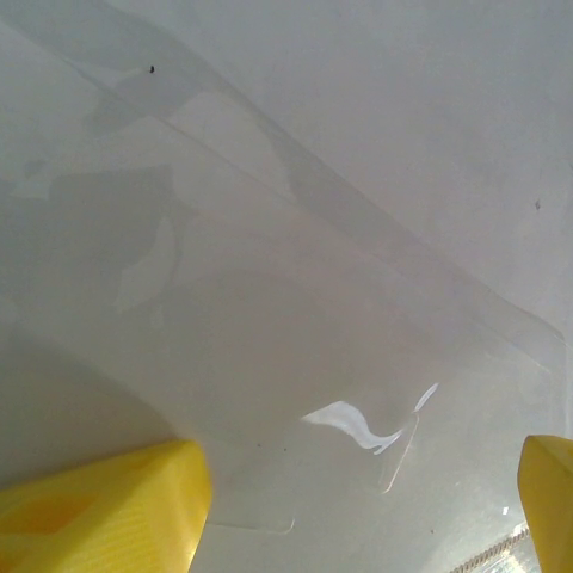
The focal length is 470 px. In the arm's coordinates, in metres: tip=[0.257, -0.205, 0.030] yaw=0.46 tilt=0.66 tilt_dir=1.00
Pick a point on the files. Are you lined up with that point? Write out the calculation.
Files: pixel (326, 336)
Where the gripper would land if it went straight down: (319, 433)
Offset right in the image ~ 0.002 m
Offset up in the image ~ 0.022 m
Image right, in the arm's axes = (cos(yaw), sin(yaw)) = (cos(0.46), sin(0.46)) = (0.896, 0.444)
Image up, in the arm's axes = (-sin(yaw), cos(yaw)) = (-0.444, 0.896)
Move = offset right * image right + offset up * image up = 0.002 * (0.896, 0.444) + 0.022 * (-0.444, 0.896) = (-0.008, 0.021) m
Goal = tip + move = (0.257, -0.205) + (-0.008, 0.021) = (0.249, -0.184) m
Length of the move = sqrt((-0.008)**2 + 0.021**2) = 0.022 m
Lined up (within 0.02 m)? 0.022 >= 0.02, so no
